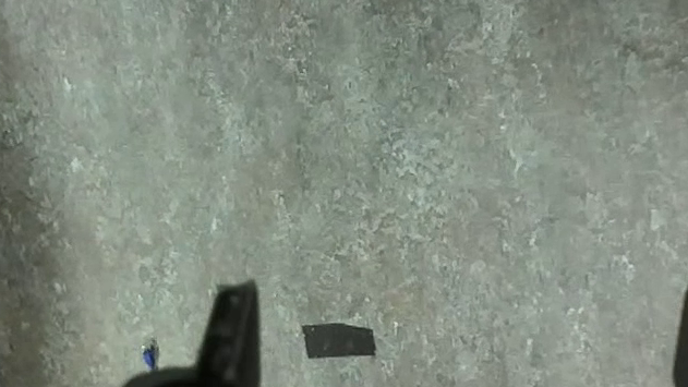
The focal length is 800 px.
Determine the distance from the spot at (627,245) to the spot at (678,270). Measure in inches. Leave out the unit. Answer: 2.5
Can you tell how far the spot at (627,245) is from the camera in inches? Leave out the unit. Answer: 37.5
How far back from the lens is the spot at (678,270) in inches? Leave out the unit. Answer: 37.1
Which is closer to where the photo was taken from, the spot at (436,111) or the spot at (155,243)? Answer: spot at (436,111)
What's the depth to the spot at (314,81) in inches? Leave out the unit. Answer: 40.2
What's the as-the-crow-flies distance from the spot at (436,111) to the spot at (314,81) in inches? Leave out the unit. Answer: 6.3
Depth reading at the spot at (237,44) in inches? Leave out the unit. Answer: 40.9
